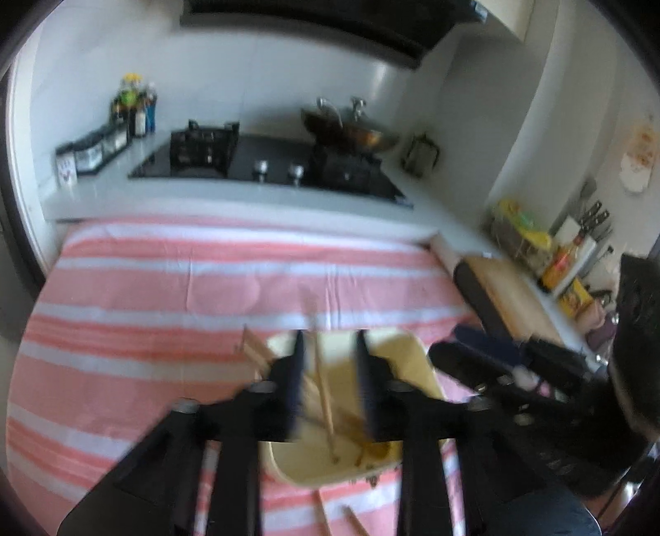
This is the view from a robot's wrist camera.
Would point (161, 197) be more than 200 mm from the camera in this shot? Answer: Yes
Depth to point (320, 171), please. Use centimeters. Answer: 66.7 cm
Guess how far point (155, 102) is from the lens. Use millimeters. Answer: 612 mm
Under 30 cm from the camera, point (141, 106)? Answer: No
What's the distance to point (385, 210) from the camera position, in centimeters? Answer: 60.0 cm
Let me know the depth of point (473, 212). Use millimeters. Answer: 737 mm
